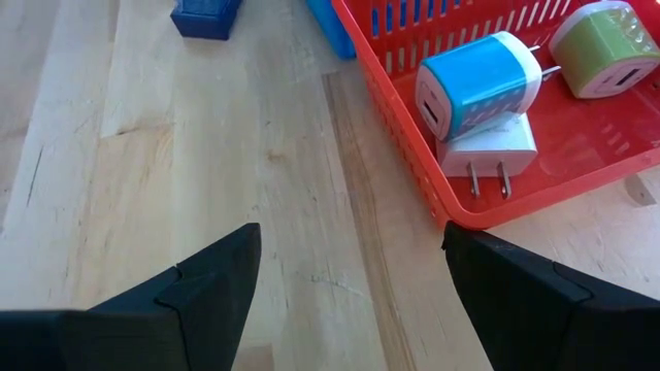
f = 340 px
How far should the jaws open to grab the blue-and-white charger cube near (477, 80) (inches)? It's about 1.2 in across.
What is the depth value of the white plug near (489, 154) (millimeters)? The depth is 135 mm.
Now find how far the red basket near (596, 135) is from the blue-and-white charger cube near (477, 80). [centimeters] Just about 8.7 cm.
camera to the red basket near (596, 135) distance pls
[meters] It's about 0.159 m away.
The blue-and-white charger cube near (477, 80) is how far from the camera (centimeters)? It's roughly 11.8 cm from the lens.
